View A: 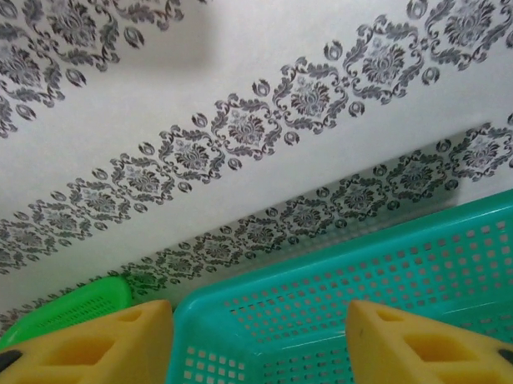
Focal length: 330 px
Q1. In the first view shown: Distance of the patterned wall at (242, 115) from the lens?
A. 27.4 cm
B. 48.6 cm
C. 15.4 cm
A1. A

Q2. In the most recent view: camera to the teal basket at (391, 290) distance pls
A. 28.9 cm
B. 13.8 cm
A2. A

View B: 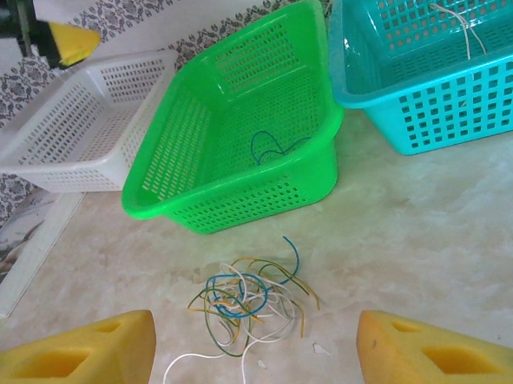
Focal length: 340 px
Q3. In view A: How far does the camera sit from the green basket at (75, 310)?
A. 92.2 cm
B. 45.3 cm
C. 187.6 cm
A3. B

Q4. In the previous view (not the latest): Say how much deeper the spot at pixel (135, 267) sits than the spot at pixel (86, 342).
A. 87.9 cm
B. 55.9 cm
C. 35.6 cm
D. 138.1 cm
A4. C

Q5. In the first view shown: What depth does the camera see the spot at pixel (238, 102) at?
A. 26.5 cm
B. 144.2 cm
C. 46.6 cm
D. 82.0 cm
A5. A

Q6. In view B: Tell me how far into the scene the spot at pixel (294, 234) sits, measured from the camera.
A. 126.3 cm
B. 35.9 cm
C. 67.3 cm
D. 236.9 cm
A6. B

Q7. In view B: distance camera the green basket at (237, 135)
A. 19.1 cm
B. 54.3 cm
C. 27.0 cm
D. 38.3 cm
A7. B

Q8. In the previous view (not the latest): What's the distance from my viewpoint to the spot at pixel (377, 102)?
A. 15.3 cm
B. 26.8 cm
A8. B

